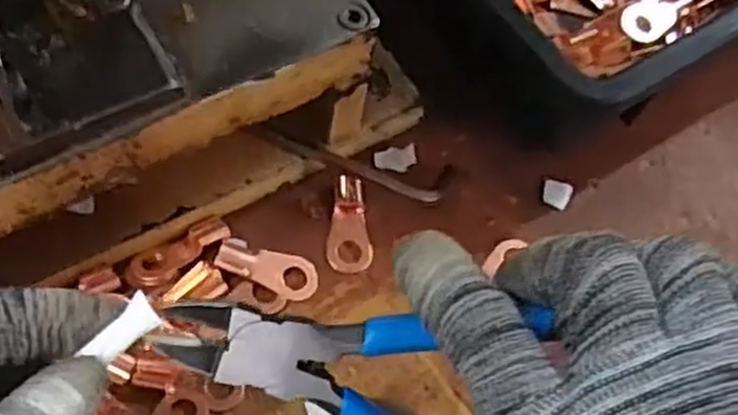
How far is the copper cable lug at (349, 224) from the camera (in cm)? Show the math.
Endpoints: (348, 175), (348, 274)
Physical size ≈ 4.2 cm
Size in pixels = 274 − 175 = 99 px
Focal length ≈ 830 px
Distance from the camera = focal length × physical size ÷ size in pixels = 830 × 4.2 ÷ 99 = 35.2 cm
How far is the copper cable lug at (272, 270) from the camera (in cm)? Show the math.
Endpoints: (215, 257), (318, 286)
Physical size ≈ 4.4 cm
Size in pixels = √((318 − 215)² + (286 − 257)²) = 107 px
Distance from the camera = focal length × physical size ÷ size in pixels = 830 × 4.4 ÷ 107 = 34.1 cm
